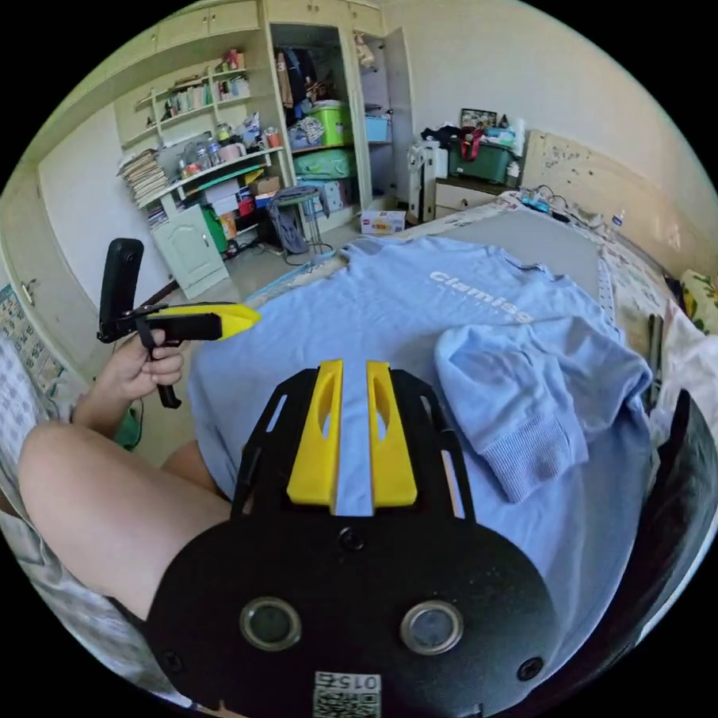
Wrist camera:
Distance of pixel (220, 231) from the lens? 209.7 cm
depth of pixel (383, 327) 43.1 cm
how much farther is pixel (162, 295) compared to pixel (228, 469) 202.2 cm
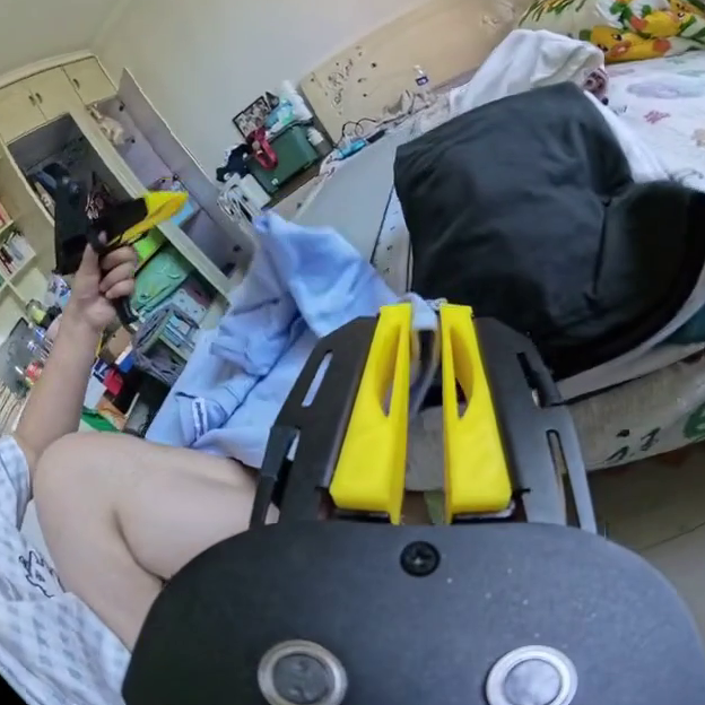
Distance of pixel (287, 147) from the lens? 255.1 cm
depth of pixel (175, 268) 315.5 cm
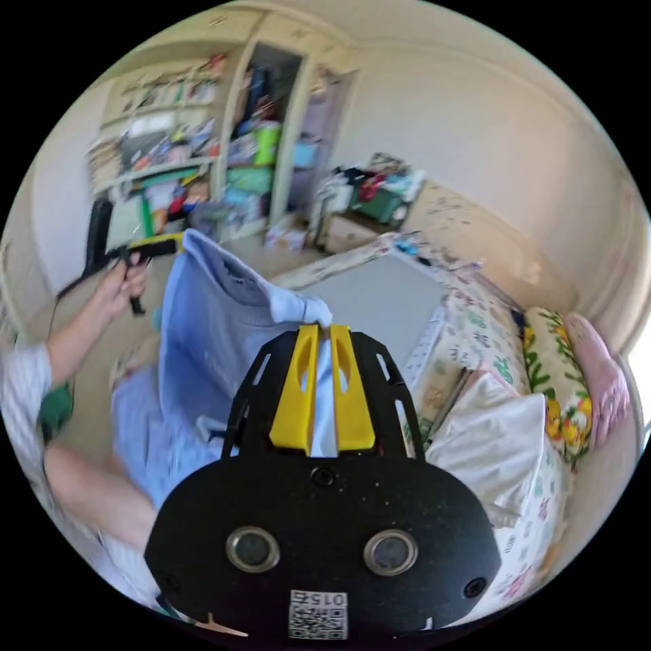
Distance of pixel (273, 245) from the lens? 251.6 cm
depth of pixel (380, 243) 179.4 cm
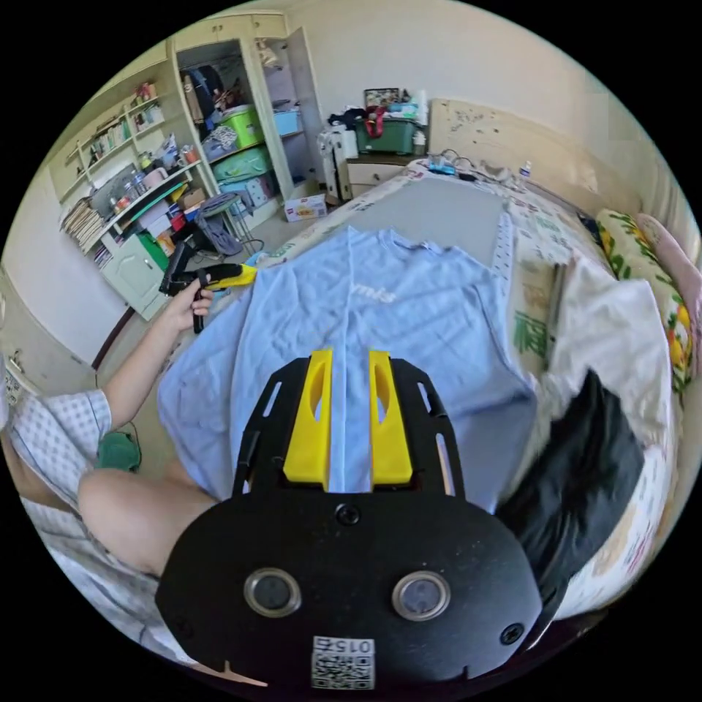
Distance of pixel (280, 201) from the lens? 236.6 cm
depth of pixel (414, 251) 61.1 cm
